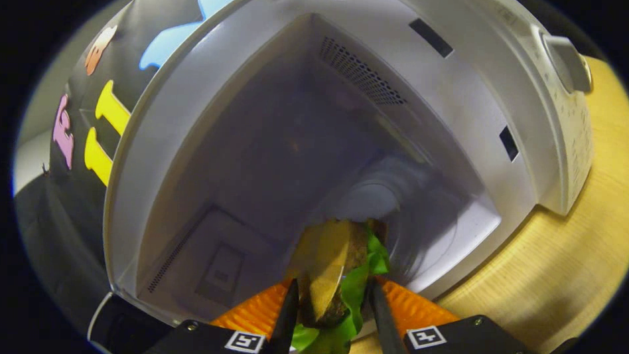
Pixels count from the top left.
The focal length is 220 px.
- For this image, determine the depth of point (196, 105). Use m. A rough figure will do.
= 0.08
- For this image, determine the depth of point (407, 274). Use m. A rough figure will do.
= 0.13
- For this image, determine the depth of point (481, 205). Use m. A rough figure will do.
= 0.11
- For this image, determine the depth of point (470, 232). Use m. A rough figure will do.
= 0.11
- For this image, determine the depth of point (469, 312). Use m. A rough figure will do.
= 0.09
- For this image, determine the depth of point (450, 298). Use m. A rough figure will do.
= 0.12
